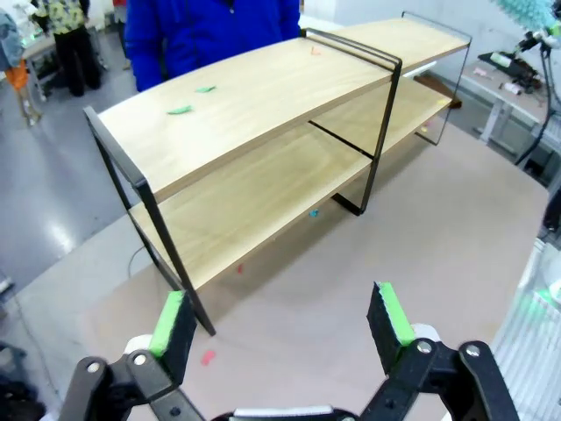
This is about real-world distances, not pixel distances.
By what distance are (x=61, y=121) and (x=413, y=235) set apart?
2948 mm

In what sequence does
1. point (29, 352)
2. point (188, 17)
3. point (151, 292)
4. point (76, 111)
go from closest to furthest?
point (151, 292) → point (188, 17) → point (29, 352) → point (76, 111)

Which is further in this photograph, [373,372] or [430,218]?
[430,218]

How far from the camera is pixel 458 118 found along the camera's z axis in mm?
2404

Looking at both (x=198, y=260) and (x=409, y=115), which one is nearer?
(x=198, y=260)

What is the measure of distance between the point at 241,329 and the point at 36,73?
3625 millimetres

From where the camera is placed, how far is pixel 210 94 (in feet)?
1.241

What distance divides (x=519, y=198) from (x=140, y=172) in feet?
3.092

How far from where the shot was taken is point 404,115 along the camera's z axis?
2.225ft

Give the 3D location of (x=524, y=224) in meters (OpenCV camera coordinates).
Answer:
(0.655, 0.024, 0.677)

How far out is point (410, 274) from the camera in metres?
0.598

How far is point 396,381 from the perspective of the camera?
0.255ft

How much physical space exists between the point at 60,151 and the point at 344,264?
240.8 centimetres

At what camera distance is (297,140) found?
1.998 ft

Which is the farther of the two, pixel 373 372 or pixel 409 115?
pixel 409 115

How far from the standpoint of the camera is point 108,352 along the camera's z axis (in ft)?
1.587

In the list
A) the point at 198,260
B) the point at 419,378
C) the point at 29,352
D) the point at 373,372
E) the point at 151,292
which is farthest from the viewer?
the point at 29,352

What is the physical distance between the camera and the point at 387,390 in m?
0.075

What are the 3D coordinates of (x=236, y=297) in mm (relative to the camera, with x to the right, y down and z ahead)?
(-81, 152, 569)

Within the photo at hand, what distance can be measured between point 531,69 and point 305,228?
96.00 inches

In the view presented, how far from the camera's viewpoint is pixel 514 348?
600mm

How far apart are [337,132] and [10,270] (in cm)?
190.8

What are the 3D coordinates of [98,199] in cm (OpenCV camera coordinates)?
(-109.9, -9.4, 171.1)
